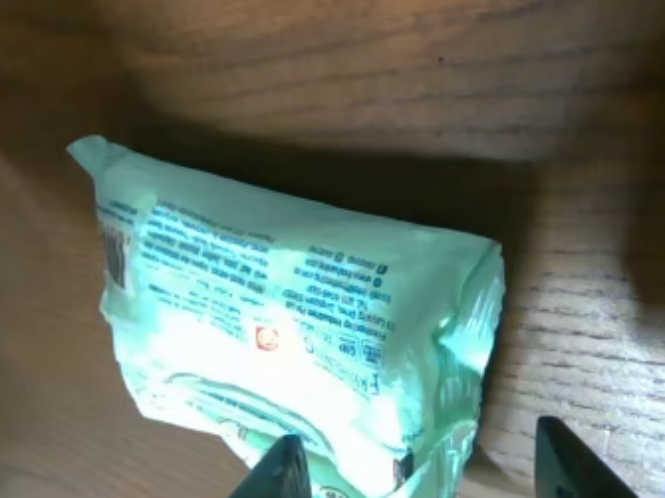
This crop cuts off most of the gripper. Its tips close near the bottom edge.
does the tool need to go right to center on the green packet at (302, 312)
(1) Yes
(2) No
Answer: 2
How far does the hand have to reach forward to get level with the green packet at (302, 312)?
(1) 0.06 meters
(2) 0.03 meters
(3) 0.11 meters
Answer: 2
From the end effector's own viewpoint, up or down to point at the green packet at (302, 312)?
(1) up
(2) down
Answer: 1
